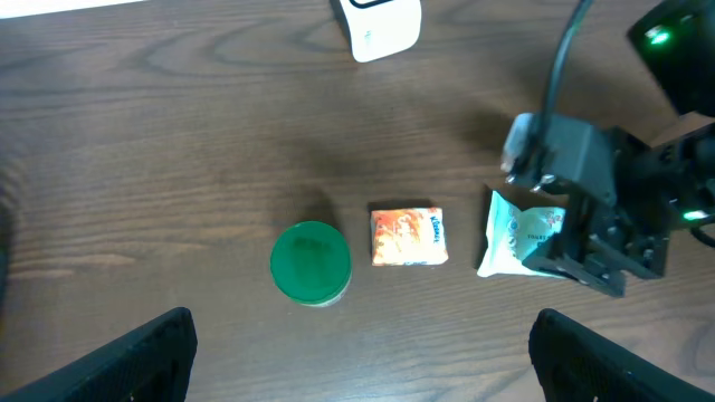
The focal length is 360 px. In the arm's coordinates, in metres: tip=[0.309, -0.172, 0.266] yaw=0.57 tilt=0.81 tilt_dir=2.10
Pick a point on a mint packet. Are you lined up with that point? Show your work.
Mint packet: pixel (520, 229)
Spot straight below the gripper: (345, 332)
Error right in the image ≈ 0.174 m
Error up in the image ≈ 0.100 m
Image right, in the arm's axes = (cos(yaw), sin(yaw)) = (cos(0.57), sin(0.57)) = (0.842, 0.540)
Image up, in the arm's axes = (-sin(yaw), cos(yaw)) = (-0.540, 0.842)
Move = error right * image right + error up * image up = 0.174 * (0.842, 0.540) + 0.100 * (-0.540, 0.842) = (0.093, 0.178) m
Target = tip + move = (0.309, -0.172) + (0.093, 0.178) = (0.402, 0.006) m
Distance to move = sqrt(0.093^2 + 0.178^2) = 0.201 m
Lined up (within 0.02 m)? 0.201 >= 0.02, so no
